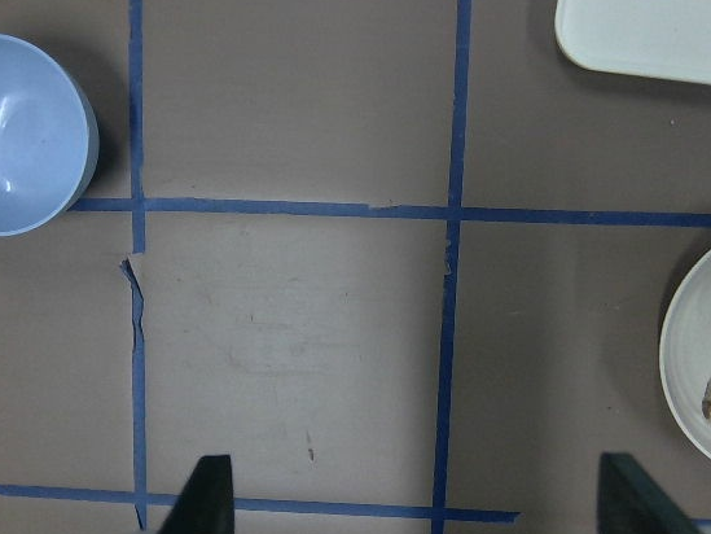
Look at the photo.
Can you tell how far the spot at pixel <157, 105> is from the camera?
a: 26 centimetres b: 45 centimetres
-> b
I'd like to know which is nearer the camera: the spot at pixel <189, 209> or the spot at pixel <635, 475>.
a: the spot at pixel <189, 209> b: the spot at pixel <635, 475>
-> b
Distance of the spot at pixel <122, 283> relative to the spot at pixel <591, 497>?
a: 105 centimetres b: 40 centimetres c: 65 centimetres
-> b
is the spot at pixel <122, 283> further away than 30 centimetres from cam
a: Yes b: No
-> a
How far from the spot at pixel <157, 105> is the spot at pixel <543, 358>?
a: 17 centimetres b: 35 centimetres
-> b
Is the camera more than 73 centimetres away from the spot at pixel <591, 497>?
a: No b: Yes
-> a
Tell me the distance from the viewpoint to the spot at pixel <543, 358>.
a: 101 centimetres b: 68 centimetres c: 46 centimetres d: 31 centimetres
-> c
